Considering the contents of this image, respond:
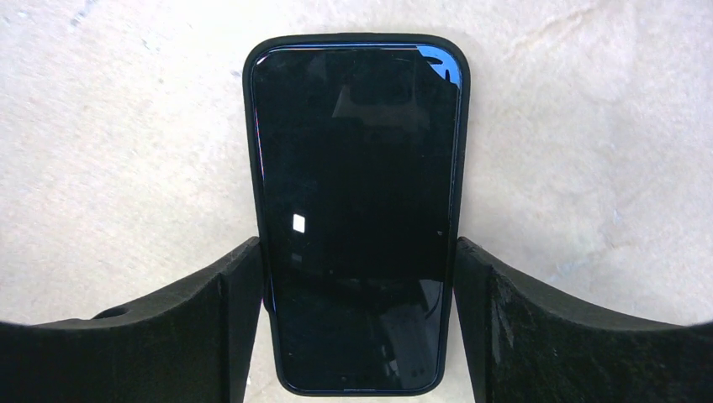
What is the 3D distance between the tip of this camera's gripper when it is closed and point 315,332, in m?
0.044

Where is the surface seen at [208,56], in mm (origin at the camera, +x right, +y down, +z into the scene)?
(-59, -57, 138)

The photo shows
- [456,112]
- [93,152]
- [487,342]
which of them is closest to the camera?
[487,342]

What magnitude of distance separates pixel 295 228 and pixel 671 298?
0.156m

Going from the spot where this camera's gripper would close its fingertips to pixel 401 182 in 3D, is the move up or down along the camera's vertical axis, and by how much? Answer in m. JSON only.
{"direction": "up", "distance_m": 0.024}

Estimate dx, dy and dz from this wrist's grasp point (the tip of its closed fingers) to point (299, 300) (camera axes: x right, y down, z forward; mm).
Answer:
(-25, 24, 3)

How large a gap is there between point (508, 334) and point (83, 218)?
7.39 inches

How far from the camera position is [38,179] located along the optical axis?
0.166m

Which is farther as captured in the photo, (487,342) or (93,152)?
(93,152)

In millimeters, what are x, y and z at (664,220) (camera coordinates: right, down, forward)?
(115, 5, 138)

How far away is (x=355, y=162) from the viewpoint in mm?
134

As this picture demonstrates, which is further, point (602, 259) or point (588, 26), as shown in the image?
point (602, 259)

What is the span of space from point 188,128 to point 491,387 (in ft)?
0.471

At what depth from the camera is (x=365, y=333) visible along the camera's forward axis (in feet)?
0.516

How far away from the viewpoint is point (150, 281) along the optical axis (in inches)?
7.00

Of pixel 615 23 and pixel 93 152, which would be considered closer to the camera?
pixel 615 23

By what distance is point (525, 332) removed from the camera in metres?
0.080

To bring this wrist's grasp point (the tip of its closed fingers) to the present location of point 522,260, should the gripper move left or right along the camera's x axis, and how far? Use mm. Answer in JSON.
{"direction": "right", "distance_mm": 67}

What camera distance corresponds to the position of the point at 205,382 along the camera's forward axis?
0.289 ft

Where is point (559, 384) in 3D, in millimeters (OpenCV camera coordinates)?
(36, 33, 67)

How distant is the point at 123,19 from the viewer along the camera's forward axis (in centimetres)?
13.7

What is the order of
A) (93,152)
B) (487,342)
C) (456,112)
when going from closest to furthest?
(487,342) → (456,112) → (93,152)

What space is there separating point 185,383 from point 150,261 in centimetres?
11.5

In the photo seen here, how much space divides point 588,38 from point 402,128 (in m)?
0.068

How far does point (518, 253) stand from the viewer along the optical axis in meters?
0.149

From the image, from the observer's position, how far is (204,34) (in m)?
0.135

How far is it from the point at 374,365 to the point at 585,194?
4.44 inches
